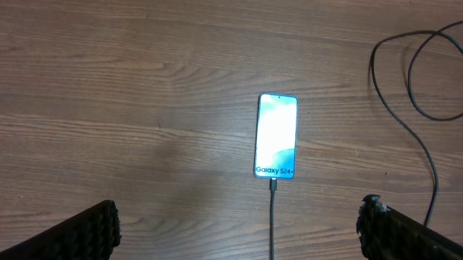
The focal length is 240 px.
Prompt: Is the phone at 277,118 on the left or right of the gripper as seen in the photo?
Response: right

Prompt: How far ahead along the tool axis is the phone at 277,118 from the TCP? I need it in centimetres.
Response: 34.2

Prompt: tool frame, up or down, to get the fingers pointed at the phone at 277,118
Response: down

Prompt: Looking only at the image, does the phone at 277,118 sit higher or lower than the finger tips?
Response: higher

